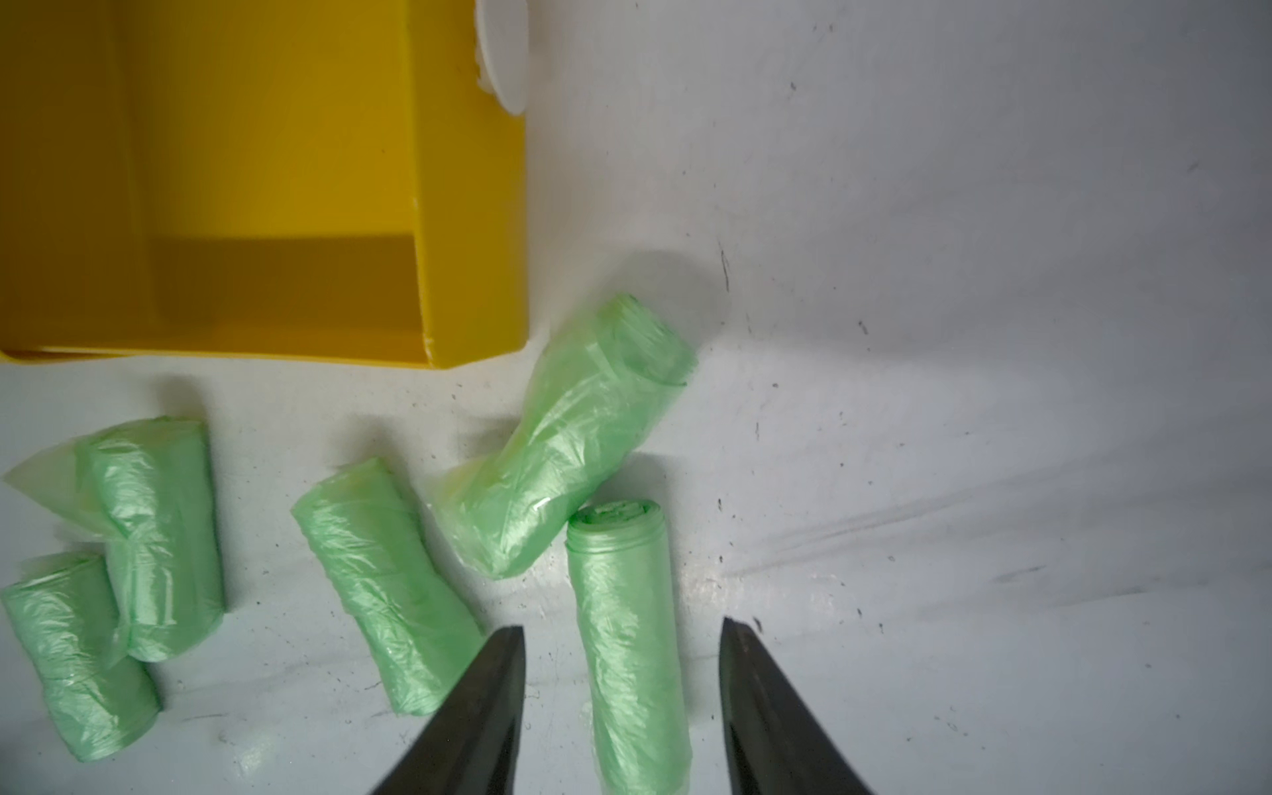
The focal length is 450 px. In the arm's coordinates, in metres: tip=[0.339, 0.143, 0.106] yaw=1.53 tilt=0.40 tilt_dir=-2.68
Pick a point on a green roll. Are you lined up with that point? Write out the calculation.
Green roll: pixel (616, 536)
Where the gripper would land: (663, 520)
Offset right in the picture ≈ -0.016 m
Offset up in the picture ≈ -0.004 m
Picture right, in the arm's axes = (cos(yaw), sin(yaw)) = (cos(1.53), sin(1.53)) = (0.041, 0.999)
Picture up, in the arm's axes = (-sin(yaw), cos(yaw)) = (-0.999, 0.041)
Move = offset right × picture right + offset up × picture up = -0.016 × (0.041, 0.999) + (-0.004) × (-0.999, 0.041) = (0.003, -0.016) m
New position = tip + move = (0.339, 0.143) + (0.003, -0.016) = (0.342, 0.127) m
Distance to move = √(0.003² + (-0.016)²) = 0.016 m
Lined up (within 0.02 m)? 0.016 < 0.02, so yes
